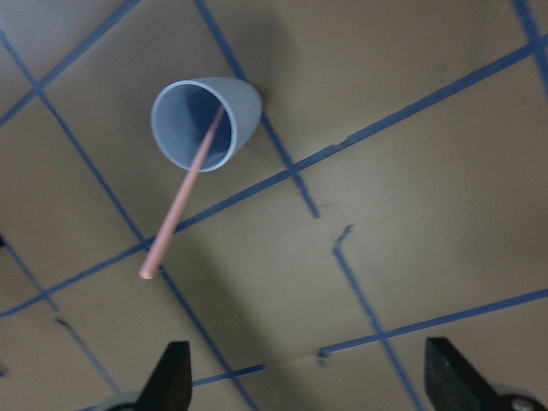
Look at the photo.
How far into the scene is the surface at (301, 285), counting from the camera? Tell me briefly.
It's roughly 0.498m from the lens.
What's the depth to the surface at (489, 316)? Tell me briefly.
0.444m or so.
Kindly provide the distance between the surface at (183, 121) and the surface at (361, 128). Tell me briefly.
Roughly 0.175m in a straight line.
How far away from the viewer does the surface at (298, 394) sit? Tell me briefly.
Roughly 0.576m.
